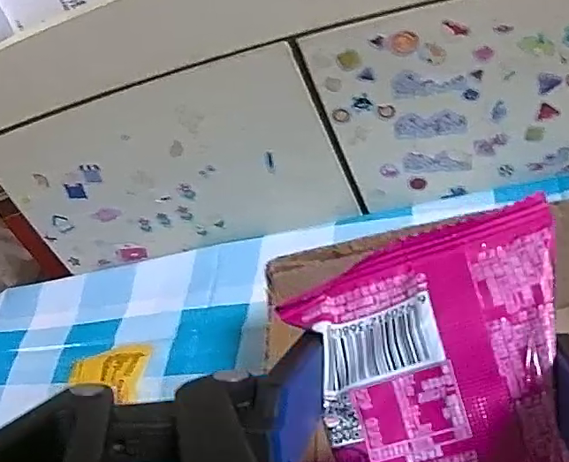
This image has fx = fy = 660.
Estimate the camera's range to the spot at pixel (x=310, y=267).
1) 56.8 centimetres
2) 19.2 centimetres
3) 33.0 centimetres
3
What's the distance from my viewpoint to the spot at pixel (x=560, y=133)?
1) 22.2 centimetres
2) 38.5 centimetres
2
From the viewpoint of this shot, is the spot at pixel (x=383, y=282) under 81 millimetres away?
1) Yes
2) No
2
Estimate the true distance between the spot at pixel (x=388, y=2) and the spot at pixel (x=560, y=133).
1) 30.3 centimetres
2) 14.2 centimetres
2
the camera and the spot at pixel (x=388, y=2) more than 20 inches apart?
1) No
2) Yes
1
